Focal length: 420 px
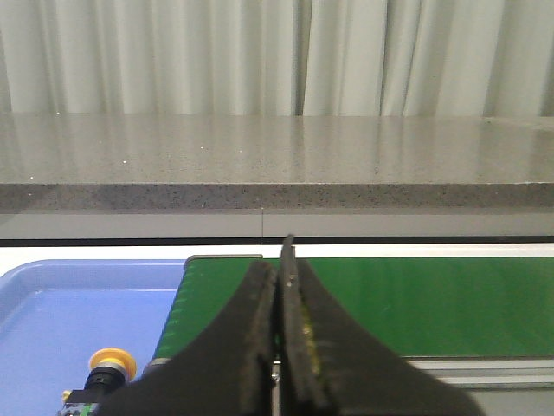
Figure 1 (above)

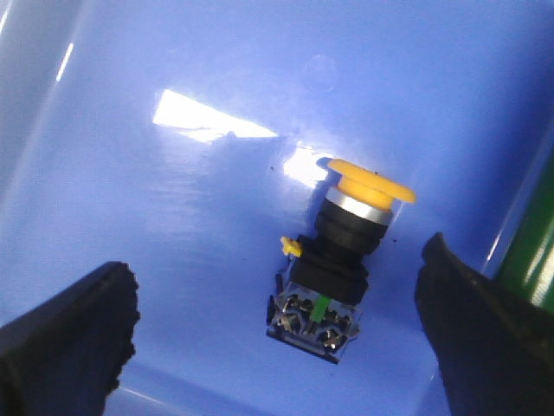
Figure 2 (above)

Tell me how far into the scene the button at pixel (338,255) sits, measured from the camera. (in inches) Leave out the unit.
7.0
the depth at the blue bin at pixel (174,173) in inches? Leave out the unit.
7.8
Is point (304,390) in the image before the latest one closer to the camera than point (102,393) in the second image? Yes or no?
Yes.
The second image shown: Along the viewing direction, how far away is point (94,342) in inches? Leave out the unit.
3.5
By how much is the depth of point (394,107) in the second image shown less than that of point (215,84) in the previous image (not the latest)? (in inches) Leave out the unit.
38.6
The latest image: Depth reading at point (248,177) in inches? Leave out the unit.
7.9
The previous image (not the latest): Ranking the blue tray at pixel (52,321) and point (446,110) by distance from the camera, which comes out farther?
point (446,110)
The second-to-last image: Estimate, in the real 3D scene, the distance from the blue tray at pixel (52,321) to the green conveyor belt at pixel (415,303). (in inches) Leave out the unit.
14.3
